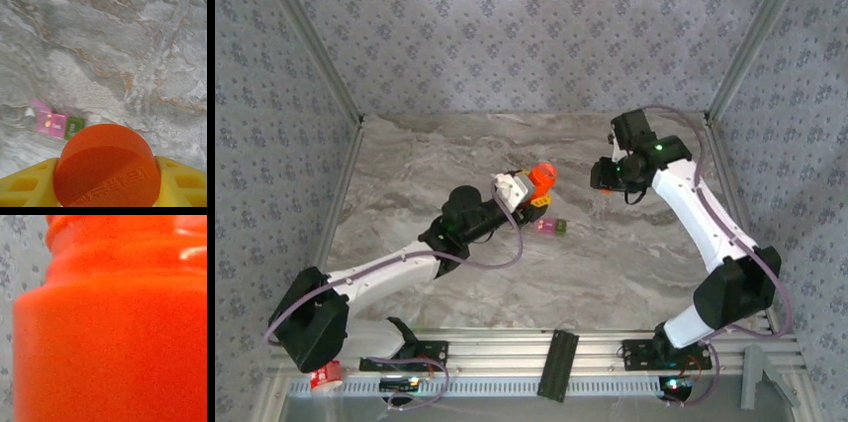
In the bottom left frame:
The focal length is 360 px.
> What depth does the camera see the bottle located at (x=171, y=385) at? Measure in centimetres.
4.6 centimetres.
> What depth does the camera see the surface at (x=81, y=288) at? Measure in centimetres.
5.1 centimetres.
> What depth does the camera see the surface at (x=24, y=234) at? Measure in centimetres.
61.3 centimetres.
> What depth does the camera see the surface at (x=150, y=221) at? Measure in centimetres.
5.4 centimetres.
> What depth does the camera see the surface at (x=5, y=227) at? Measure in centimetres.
59.1 centimetres.
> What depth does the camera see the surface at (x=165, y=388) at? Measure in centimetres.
4.6 centimetres.
